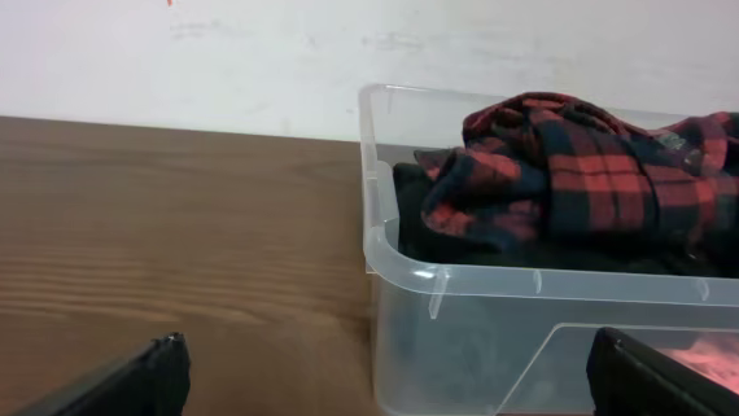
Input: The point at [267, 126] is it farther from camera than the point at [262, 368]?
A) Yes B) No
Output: A
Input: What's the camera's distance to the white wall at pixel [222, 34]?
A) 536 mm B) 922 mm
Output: A
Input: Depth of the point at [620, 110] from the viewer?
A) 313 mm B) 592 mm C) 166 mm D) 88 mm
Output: B
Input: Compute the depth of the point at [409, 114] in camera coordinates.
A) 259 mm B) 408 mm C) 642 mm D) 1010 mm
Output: B
